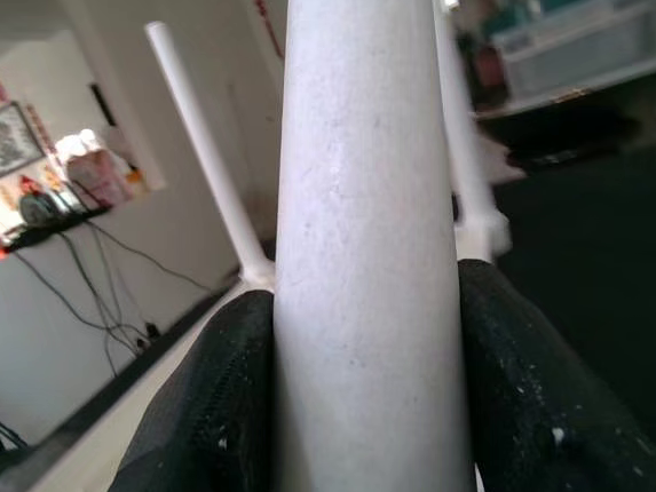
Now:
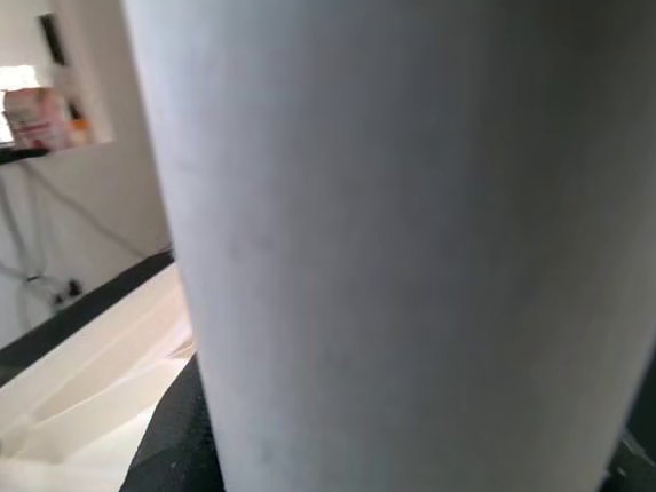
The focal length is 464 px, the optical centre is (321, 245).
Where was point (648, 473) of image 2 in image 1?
on the gripper
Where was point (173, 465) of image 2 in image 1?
on the gripper
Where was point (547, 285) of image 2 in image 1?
out of view
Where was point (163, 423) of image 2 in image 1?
on the gripper
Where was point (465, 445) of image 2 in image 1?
out of view
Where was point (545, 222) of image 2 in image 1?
out of view
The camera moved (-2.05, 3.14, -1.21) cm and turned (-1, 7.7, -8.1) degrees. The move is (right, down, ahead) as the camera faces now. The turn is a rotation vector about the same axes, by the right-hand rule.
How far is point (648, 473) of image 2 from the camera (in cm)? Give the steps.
Same point in image 1: it moves with the camera, so can't triangulate
Depth: about 6.3 cm
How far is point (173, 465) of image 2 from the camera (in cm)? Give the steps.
Same point in image 1: it moves with the camera, so can't triangulate
Depth: about 6.2 cm
